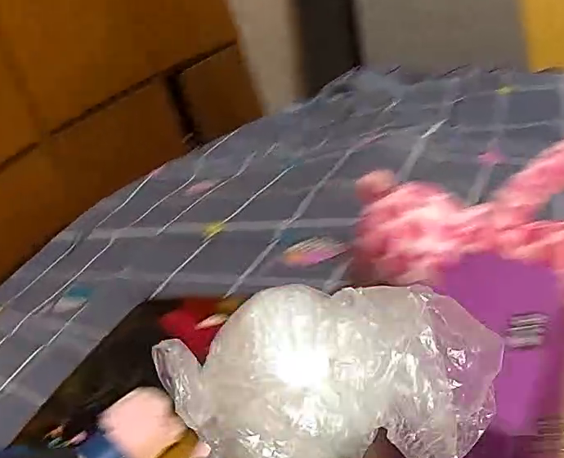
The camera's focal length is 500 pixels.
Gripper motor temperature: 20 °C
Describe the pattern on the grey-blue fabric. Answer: It has a grid of pale lines with small colourful motifs scattered over it.
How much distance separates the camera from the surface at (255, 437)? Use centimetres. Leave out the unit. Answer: 10.9
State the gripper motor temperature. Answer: 20 °C
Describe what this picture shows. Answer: A blurry view of a bed-like surface covered in grey-blue checked fabric, with a crumpled clear plastic bag, a fuzzy pink item, a purple object and a dark printed item on it, beside wooden furniture.
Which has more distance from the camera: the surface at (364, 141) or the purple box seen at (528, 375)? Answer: surface at (364, 141)
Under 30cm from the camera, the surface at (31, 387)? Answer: no
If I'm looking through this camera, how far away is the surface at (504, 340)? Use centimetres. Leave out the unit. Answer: 18.2
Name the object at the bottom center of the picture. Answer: A translucent plastic bag
